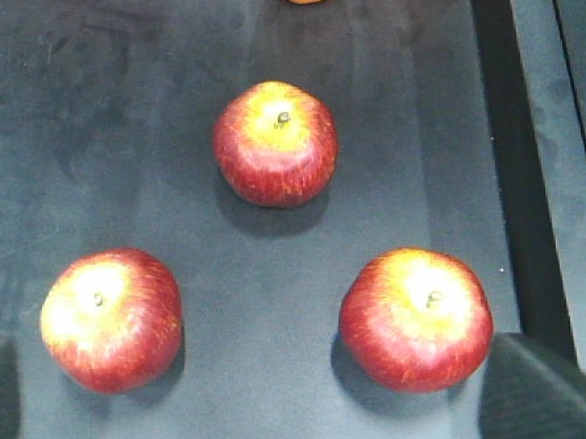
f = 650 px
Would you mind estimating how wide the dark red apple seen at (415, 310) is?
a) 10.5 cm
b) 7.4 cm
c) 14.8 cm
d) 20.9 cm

b

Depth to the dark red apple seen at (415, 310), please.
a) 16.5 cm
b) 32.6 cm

b

